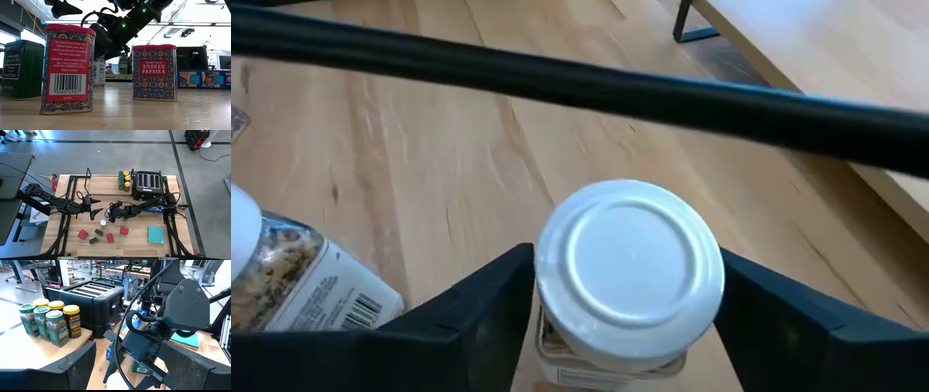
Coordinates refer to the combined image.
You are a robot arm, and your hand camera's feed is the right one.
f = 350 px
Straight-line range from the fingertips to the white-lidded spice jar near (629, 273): 2.9 centimeters.
